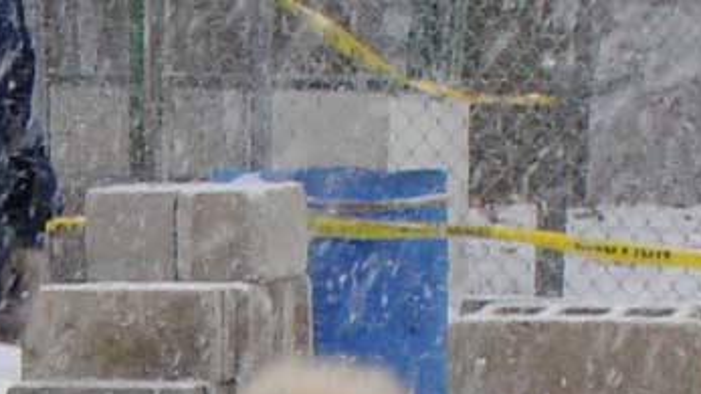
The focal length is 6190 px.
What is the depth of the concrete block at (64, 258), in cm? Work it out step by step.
Edges: (66, 228), (67, 283)
Actual size: about 25.6 cm
Apparent size = sqrt((67 - 66)^2 + (283 - 228)^2) = 55 px
Depth = focal length * actual size / apparent size = 6190 * 25.6 / 55 = 2881.2 cm
